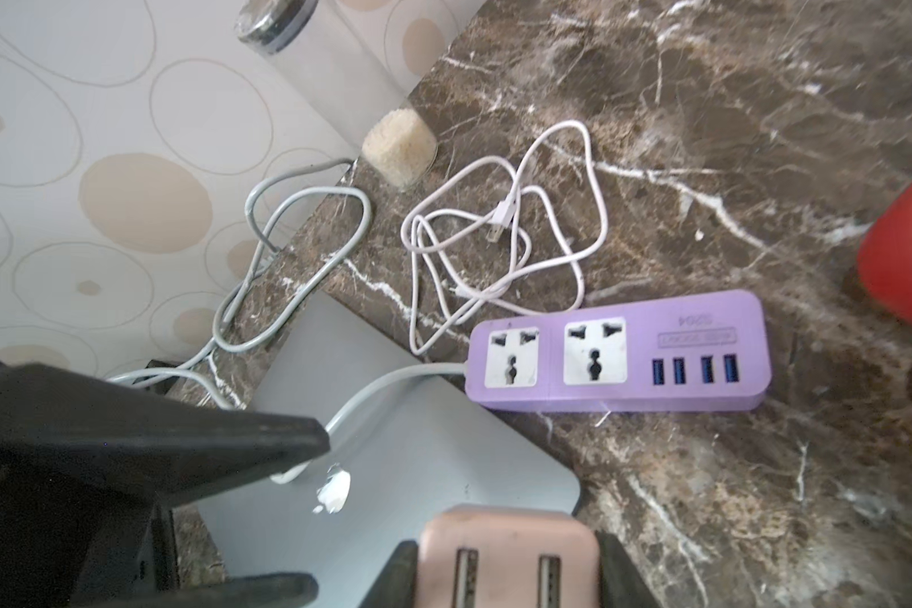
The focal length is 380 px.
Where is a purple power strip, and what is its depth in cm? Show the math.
Pixel: (662, 354)
Edge pixels: (468, 358), (767, 349)
Size in the image = √((767 - 468)² + (358 - 349)²) = 299 px
True size ≈ 15.7 cm
Depth = focal length × true size / size in the image = 380 × 15.7 / 299 = 20.0 cm
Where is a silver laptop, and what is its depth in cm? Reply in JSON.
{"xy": [426, 452], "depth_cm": 25.4}
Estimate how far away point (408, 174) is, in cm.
36.5
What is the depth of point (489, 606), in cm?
8.0
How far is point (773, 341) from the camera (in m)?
0.198
